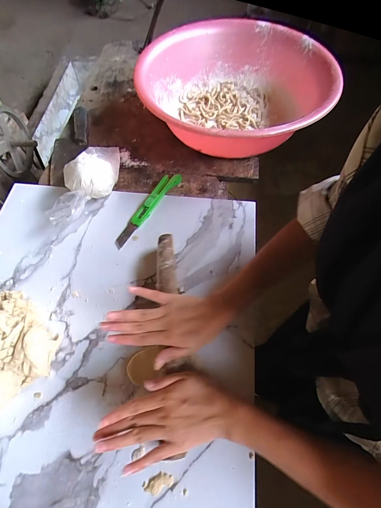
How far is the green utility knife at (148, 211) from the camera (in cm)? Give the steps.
Edges: (179, 174), (115, 244)
Actual size parallel to the image plane ≈ 18.3 cm
Apparent size = √((179 - 115)² + (244 - 174)²) = 95 px
Focal length ≈ 270 px
Depth = focal length × actual size / apparent size = 270 × 18.3 / 95 = 52.0 cm
